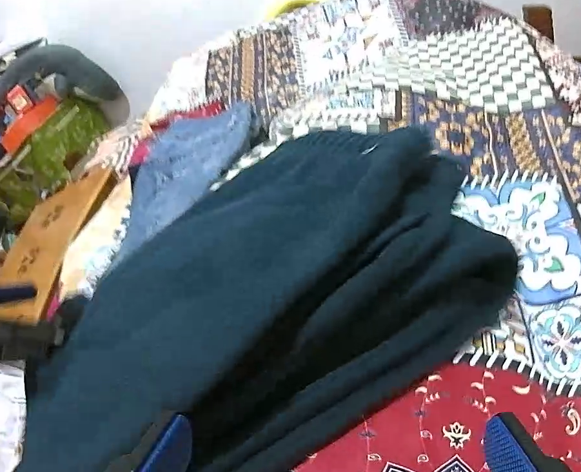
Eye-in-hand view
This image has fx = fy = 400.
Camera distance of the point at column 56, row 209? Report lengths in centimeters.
87.1
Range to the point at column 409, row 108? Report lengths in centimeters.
39.1
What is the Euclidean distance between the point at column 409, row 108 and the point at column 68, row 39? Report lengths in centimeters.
173.9
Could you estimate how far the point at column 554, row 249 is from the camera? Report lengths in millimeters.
259
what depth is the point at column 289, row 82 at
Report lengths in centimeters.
67.9
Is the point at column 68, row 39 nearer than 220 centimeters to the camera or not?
yes
